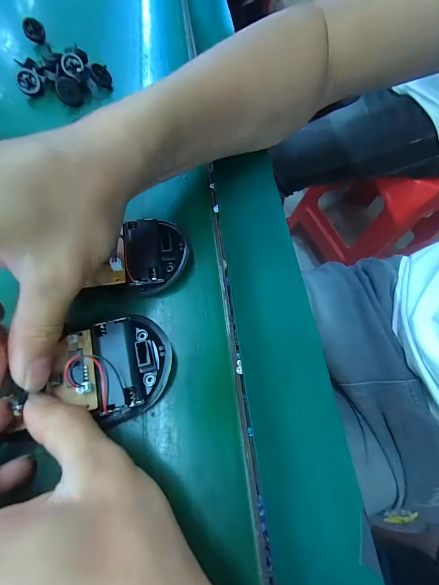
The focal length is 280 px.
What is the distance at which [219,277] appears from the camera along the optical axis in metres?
0.195

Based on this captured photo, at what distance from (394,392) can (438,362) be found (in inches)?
2.32

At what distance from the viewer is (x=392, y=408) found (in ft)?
1.071

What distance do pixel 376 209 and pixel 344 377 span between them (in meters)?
1.072

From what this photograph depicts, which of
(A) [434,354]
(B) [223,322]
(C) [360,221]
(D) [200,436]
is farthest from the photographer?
(C) [360,221]

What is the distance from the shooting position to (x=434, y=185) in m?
0.659

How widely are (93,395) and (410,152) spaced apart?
73.2 cm

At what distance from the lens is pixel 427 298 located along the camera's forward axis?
1.020ft

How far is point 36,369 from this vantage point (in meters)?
0.130

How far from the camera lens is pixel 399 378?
0.330 meters

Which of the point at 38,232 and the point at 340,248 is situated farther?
the point at 340,248

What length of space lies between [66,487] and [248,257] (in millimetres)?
178

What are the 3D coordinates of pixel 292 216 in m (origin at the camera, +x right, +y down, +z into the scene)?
(0.293, -0.305, 1.102)

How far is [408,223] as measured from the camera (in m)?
0.732

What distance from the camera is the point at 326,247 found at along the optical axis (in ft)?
3.779

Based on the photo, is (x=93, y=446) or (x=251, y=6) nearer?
(x=93, y=446)

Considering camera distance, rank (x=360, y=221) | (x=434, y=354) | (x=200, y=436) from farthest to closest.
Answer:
(x=360, y=221) > (x=434, y=354) > (x=200, y=436)

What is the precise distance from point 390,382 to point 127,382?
0.321 metres

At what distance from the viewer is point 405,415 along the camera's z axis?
0.322 m

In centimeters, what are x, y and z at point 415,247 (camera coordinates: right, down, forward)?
(70.9, -16.4, 99.6)

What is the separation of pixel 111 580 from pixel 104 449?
0.041m

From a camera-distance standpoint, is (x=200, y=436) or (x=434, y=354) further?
(x=434, y=354)

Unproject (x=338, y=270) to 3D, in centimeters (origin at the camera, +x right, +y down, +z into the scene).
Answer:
(19.7, -3.7, 45.5)
